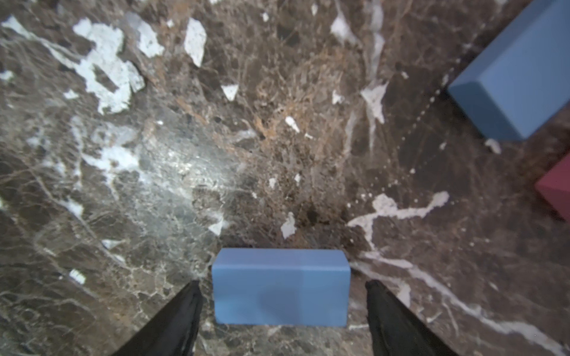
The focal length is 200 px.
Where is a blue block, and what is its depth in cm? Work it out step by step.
Pixel: (274, 286)
Endpoints: (213, 285), (349, 288)
Span in pixels = √((349 - 213)² + (288 - 285)²) = 136 px
Physical span ≈ 6.0 cm
Distance from the camera = focal length × physical span / span in pixels = 200 × 6.0 / 136 = 8.8 cm
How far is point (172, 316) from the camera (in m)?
0.07
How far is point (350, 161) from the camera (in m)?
0.09
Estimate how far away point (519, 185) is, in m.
0.09
